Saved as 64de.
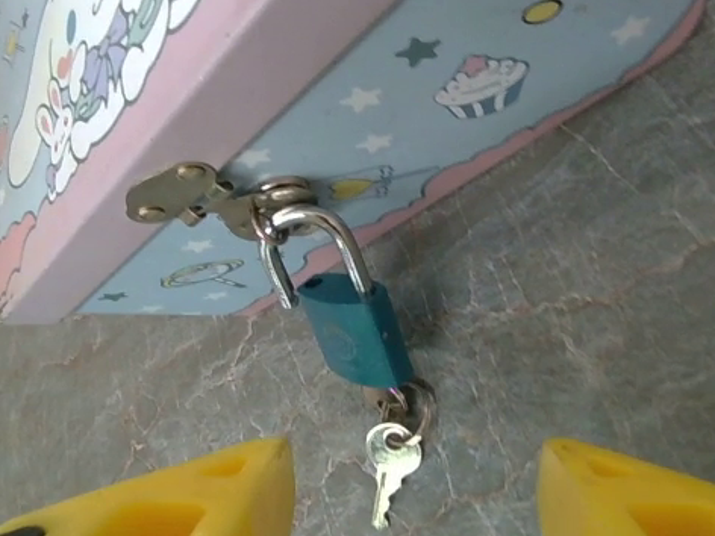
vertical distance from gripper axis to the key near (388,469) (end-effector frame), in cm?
4.5 cm down.
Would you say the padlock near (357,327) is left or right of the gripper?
Left.
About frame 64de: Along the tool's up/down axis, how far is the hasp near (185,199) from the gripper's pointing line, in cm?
3.2 cm up.
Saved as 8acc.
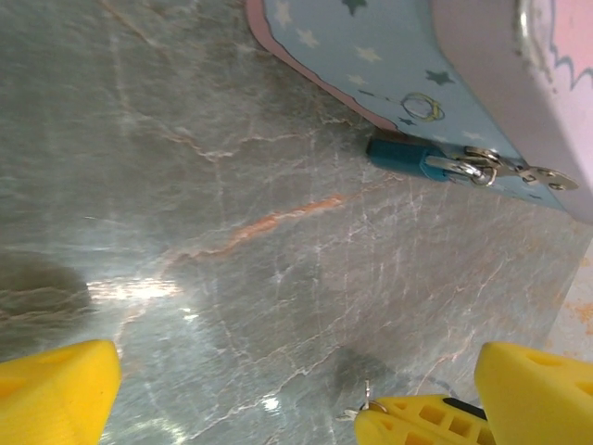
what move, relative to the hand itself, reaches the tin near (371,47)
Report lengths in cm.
1.6 cm to the right, 7.2 cm up, 1.8 cm forward.
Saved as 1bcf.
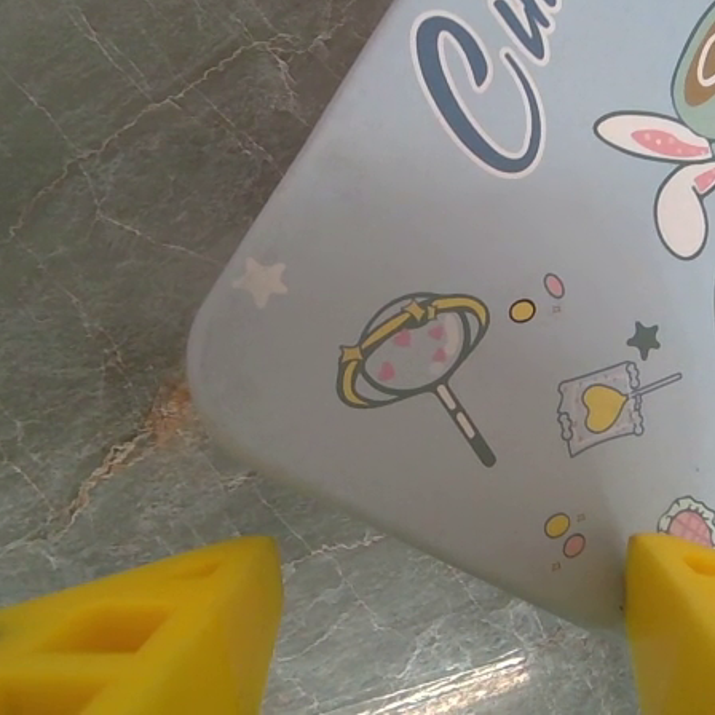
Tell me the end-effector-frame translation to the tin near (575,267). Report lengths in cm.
1.8 cm to the right, 4.1 cm up, 1.6 cm forward.
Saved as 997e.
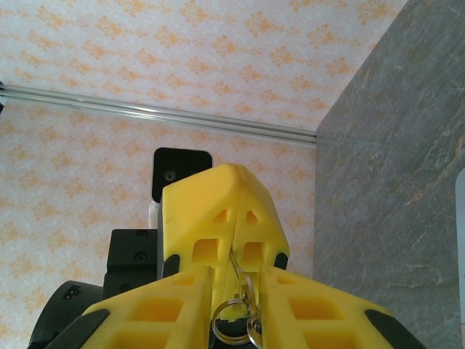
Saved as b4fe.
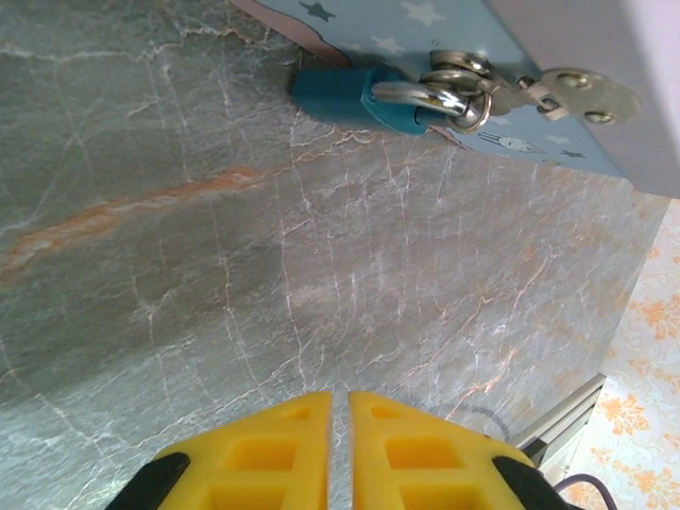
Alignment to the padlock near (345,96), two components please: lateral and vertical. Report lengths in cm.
0.1 cm to the right, 6.4 cm up.
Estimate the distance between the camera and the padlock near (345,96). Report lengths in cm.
8.9 cm.
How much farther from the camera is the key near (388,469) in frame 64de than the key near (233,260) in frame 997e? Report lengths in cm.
4.3 cm.
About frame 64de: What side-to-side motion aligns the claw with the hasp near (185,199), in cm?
4.3 cm to the left.
